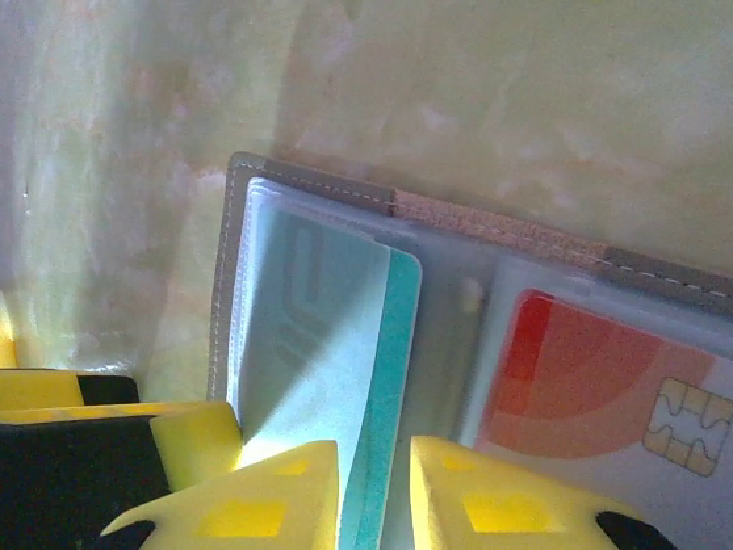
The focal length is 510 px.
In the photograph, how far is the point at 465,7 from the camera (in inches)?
3.86

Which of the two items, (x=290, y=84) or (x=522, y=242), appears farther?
(x=290, y=84)

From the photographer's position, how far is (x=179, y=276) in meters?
0.180

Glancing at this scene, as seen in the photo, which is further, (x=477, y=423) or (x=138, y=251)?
(x=138, y=251)

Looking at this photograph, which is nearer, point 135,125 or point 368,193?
point 368,193

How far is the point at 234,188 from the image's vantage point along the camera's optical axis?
154mm

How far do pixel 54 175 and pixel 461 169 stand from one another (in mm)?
249

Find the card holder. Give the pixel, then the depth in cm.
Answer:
(336,190), 12.4 cm

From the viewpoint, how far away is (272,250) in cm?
12.8

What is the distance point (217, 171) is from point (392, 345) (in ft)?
0.288

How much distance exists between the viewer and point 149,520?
6.5 centimetres

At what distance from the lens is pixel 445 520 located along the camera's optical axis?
0.208 feet

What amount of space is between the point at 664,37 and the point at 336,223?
0.069 m

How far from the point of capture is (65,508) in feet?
0.306

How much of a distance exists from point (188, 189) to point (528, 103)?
12.1 centimetres

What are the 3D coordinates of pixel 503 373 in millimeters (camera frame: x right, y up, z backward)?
(26, -18, -96)

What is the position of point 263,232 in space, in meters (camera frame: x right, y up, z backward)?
(-0.026, 0.011, -0.130)

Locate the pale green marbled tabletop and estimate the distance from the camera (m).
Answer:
[533,66], 0.090 m

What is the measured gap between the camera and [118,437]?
0.102 m
